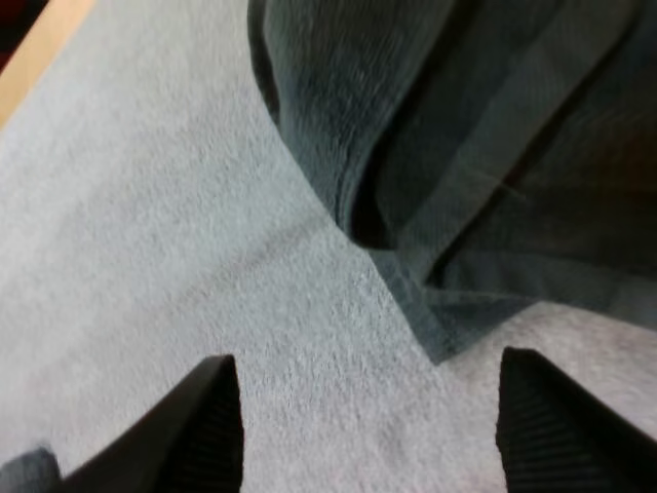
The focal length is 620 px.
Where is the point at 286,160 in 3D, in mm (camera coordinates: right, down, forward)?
(-28, -54, 353)

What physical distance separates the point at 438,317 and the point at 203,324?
0.181m

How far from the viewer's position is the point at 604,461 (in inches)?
3.15

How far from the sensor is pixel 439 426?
28.2 centimetres

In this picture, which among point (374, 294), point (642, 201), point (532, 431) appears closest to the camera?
point (532, 431)

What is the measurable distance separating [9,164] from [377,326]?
459 mm

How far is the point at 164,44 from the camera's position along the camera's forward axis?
1.418ft

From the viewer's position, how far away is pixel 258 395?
366mm

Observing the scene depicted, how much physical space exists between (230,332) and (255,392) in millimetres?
41

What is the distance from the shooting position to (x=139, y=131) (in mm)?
454

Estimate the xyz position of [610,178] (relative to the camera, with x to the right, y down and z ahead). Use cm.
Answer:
(9.5, -2.7, 21.7)

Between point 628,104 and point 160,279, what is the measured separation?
0.321m

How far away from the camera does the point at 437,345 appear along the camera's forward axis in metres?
0.279

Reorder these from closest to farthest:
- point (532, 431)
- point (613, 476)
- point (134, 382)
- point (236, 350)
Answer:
point (613, 476) < point (532, 431) < point (236, 350) < point (134, 382)

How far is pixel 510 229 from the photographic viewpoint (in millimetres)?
237

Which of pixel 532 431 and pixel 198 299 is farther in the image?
pixel 198 299

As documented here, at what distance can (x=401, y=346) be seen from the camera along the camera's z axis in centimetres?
29.7

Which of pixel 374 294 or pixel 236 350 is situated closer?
pixel 374 294

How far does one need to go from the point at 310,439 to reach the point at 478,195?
17.3cm

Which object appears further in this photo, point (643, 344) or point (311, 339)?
point (311, 339)

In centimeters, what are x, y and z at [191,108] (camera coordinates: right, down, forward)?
(-9.5, -9.7, 41.2)

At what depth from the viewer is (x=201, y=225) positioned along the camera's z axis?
15.92 inches

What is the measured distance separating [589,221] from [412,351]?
105mm
